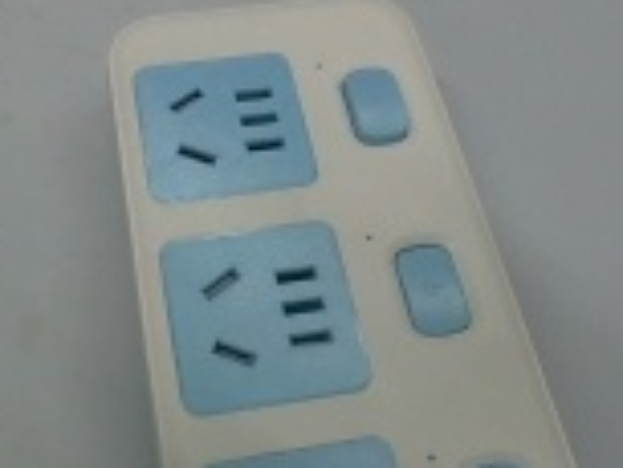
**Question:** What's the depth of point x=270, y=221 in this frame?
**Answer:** 6.9 inches.

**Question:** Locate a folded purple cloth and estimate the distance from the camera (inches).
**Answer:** Not found.

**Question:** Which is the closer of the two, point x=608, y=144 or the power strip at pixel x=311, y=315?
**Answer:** The power strip at pixel x=311, y=315.

